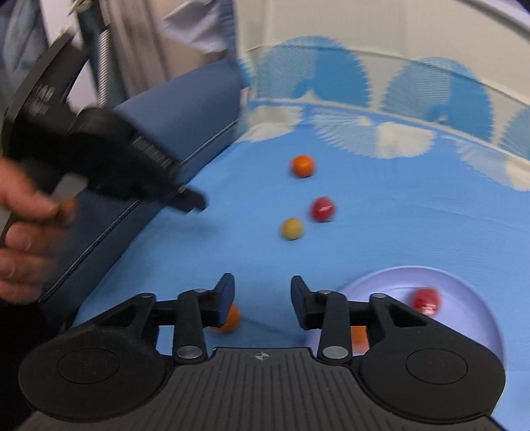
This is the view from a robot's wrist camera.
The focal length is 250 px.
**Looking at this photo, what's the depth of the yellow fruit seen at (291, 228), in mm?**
296 mm.

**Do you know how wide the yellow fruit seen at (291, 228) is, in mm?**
28 mm.

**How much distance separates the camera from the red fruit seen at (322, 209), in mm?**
309 mm.

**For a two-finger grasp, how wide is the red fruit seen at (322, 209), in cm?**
3.3 cm.

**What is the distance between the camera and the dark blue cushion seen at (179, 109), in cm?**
40.1 cm.

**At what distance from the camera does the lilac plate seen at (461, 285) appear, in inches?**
7.3 in.

